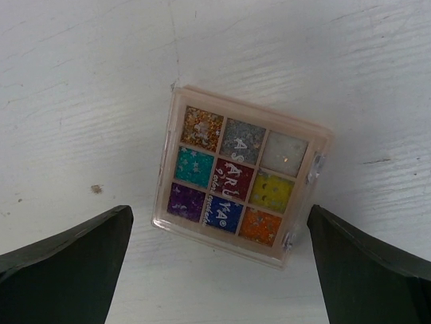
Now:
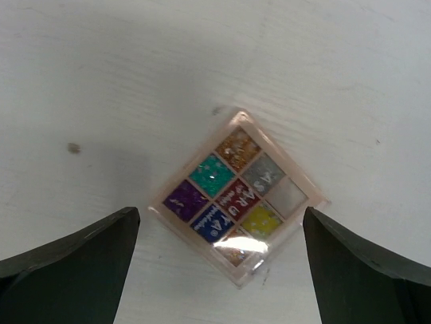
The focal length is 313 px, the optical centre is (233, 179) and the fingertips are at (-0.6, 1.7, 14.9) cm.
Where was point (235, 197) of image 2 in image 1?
[222, 179]
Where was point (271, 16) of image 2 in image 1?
out of view
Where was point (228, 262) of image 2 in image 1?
[260, 246]
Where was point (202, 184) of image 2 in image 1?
[191, 180]
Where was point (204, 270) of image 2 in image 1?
[240, 263]
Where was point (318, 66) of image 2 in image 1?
out of view
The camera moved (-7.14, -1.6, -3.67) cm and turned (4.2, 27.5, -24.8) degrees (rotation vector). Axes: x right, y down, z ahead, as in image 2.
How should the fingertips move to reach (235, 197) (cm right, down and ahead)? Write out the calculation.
In image 1: (222, 179)
Lens distortion: small
Corrected for the turn = (222, 179) rotated by (-4.2, -27.5, 24.8) degrees = (57, 162)
Parallax in x = 57 - 235 = -178 px
Pixels from centre = 57 - 233 = -176 px
Depth = (focal length × move right - pixels from centre × move ahead) / parallax = (313 × (-7.14) - (-176) × (-3.67)) / (-178) = (-2234.82 - 645.92) / (-178) = -2880.74 / (-178) = 16.2 cm
Right of the camera = (x - centre x) × depth / focal length = (235 - 233) × 16.2 / 313 = 0.1 cm
Down from the camera = (y - centre y) × depth / focal length = (197 - 179) × 16.2 / 313 = 0.9 cm
Offset = (right, down, depth) - fingertips = (0.1, 0.9, 16.2) - (-0.6, 1.7, 14.9) = (0.7, -0.8, 1.3) cm
Is that point where the fingertips would close? maybe
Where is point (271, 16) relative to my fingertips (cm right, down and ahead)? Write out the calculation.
In image 1: out of view, so can't triangulate
Estimated depth ≈ 15.0 cm
Right of the camera = (x - centre x) × depth / focal length = (271 - 233) × 15.0 / 313 = 1.8 cm
Down from the camera = (y - centre y) × depth / focal length = (16 - 179) × 15.0 / 313 = -7.8 cm
Offset = (right, down, depth) - fingertips = (1.8, -7.8, 15.0) - (-0.6, 1.7, 14.9) = (2.4, -9.5, 0.1) cm
Is that point where the fingertips would close? no
